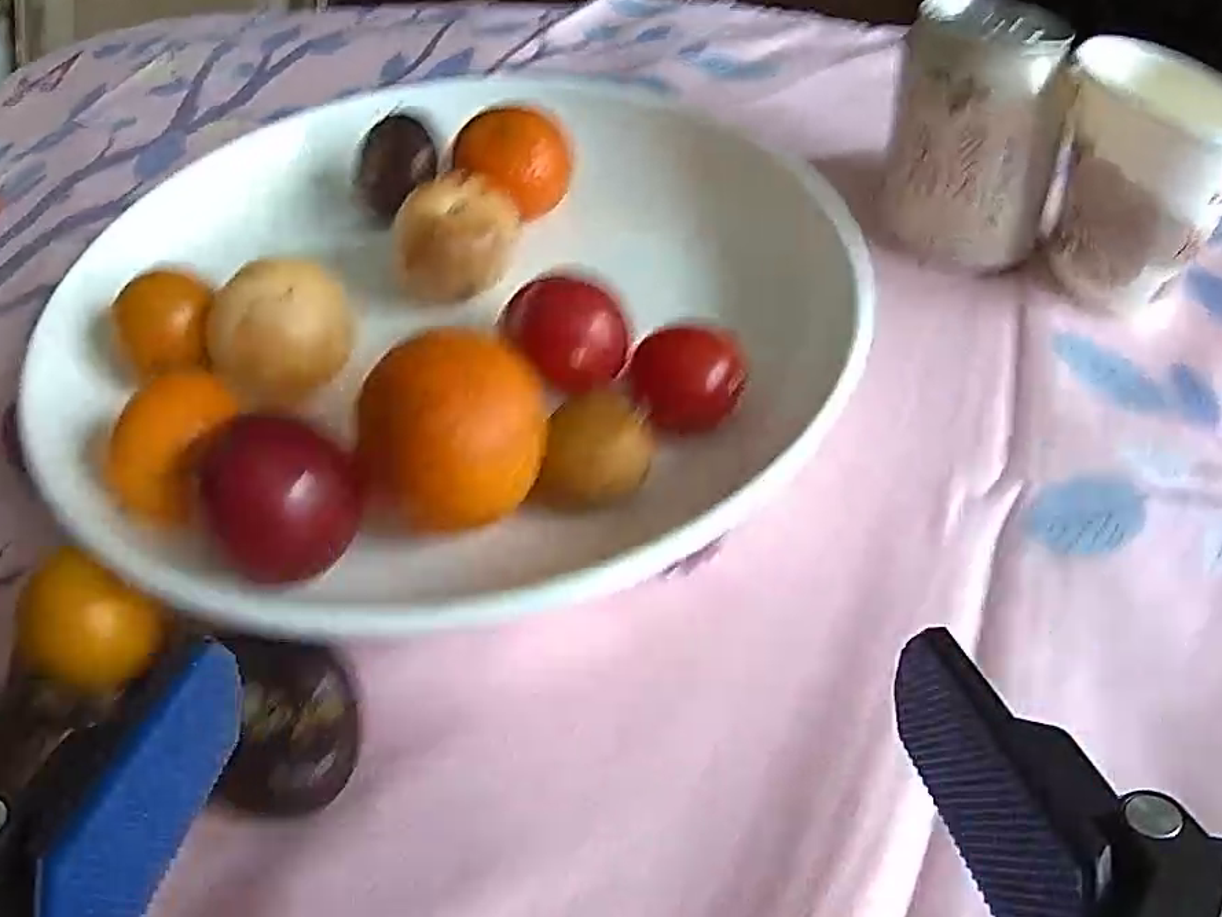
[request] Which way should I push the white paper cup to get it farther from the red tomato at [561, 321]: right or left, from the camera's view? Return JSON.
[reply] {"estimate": "right"}
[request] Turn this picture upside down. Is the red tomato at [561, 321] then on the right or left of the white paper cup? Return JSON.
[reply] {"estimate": "right"}
